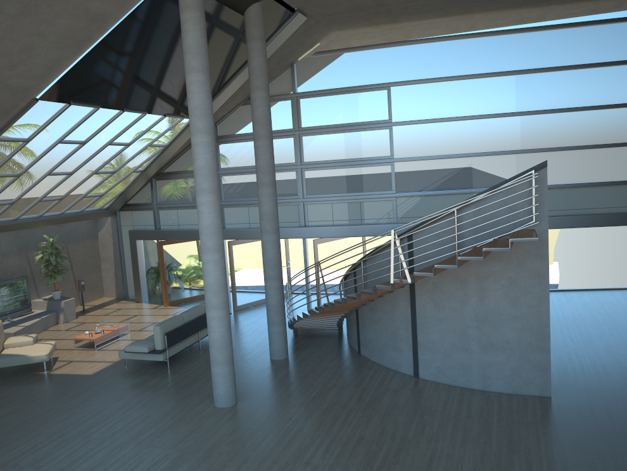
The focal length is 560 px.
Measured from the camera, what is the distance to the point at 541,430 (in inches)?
302

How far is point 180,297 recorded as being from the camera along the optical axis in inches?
671

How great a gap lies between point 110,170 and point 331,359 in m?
7.67

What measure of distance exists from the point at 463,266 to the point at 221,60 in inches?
267

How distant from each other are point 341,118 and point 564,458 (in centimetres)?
969

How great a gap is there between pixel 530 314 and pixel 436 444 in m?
2.59

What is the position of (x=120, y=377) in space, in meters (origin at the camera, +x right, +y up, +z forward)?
(-3.75, -2.75, 10.85)

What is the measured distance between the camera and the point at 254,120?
35.5 feet

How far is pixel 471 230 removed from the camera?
8.88 metres

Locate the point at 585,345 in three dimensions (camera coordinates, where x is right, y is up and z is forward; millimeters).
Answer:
(5293, -2144, 10960)

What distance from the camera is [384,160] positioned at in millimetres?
14146

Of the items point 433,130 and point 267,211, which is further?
point 433,130

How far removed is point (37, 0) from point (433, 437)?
311 inches

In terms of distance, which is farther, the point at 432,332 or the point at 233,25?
the point at 233,25

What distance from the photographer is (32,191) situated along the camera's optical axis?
1299 cm

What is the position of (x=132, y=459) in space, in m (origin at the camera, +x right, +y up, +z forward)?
(-2.44, -3.03, 7.58)

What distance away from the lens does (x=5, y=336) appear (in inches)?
532

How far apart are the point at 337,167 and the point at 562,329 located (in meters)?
6.52

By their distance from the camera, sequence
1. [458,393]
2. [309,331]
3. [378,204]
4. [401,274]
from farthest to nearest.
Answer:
1. [378,204]
2. [309,331]
3. [401,274]
4. [458,393]

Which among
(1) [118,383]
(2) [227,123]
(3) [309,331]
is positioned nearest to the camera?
(1) [118,383]

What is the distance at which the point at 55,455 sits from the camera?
785cm

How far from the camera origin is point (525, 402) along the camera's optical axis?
28.1ft

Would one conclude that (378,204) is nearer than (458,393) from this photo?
No
